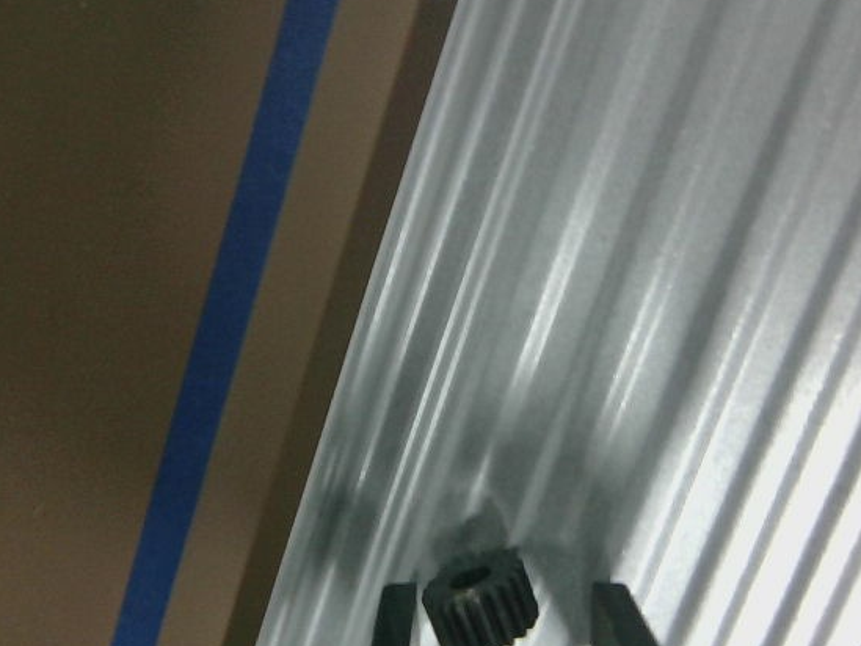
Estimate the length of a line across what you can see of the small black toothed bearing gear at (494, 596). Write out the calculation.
Physical span ≈ 2.0 cm
Endpoints: (432, 622), (529, 583)
Apparent span = sqrt((529 - 432)^2 + (622 - 583)^2) = 105 px
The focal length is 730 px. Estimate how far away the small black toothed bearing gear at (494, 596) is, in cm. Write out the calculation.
Distance = focal length * physical span / apparent span = 730 * 2.0 / 105 = 13.9 cm
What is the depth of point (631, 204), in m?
0.145
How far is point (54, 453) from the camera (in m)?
0.158
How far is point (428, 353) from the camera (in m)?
0.150
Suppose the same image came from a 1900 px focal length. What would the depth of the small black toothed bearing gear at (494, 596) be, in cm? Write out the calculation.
Distance = focal length * physical span / apparent span = 1900 * 2.0 / 105 = 36.2 cm
